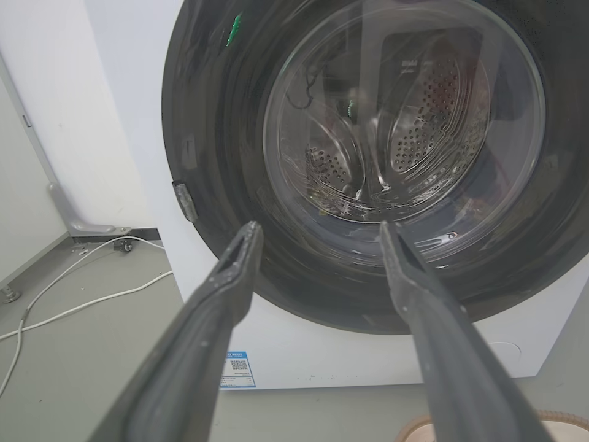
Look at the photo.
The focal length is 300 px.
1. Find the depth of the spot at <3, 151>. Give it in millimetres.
892 mm
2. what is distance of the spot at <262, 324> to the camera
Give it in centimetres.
49.1 cm
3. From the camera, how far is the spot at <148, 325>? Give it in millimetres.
830 mm
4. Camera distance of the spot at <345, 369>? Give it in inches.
21.4 in
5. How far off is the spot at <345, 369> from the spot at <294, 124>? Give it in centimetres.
43.9 cm
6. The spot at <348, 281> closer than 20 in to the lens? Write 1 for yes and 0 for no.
1
